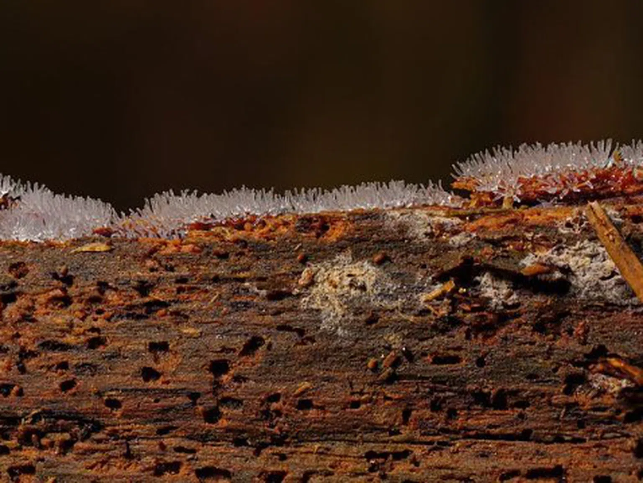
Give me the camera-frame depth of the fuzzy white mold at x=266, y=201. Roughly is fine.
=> 10 cm
